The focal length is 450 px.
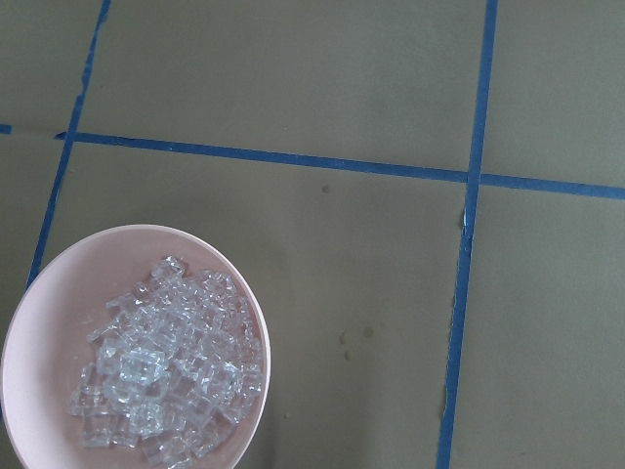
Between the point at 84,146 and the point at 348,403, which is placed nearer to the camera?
the point at 348,403

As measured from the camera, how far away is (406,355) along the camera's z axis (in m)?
0.385

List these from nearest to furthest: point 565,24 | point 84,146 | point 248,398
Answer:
point 248,398 < point 565,24 < point 84,146

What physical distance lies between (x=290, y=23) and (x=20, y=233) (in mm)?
347

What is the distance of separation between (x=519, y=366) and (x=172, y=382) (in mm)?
283

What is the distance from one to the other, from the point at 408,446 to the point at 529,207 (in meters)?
0.227

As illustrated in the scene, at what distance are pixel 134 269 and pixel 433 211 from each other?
267 millimetres

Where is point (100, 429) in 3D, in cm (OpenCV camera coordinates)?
(-17.3, 15.9, 36.4)

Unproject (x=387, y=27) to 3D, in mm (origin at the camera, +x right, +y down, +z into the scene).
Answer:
(72, -201, 443)

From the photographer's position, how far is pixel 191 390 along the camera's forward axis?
14.18 inches

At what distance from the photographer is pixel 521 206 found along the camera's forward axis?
39.5 centimetres

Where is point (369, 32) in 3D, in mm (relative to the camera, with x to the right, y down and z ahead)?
(55, -197, 445)

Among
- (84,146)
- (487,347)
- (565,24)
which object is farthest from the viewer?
(84,146)

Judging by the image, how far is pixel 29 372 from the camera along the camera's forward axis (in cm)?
35.2

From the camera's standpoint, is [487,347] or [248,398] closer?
[248,398]

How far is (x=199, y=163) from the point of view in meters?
0.445

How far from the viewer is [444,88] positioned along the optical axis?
424mm

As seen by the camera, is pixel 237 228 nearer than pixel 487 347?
No

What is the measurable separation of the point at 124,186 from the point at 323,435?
302mm

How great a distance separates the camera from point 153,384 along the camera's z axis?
358 millimetres

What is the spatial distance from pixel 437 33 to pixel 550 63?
10.7 centimetres

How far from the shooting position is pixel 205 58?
46.5 cm

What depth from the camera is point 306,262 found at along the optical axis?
412 mm
